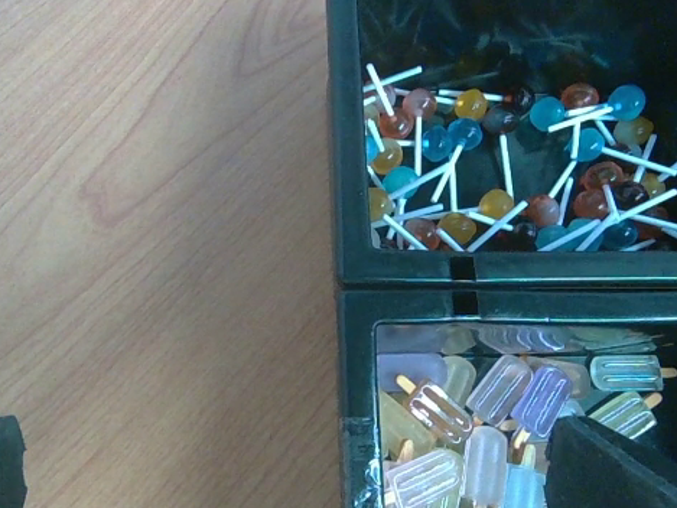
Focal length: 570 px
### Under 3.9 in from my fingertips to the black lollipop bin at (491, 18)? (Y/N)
N

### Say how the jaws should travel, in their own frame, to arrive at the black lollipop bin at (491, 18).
right 3.1 in, up 2.4 in and forward 6.3 in

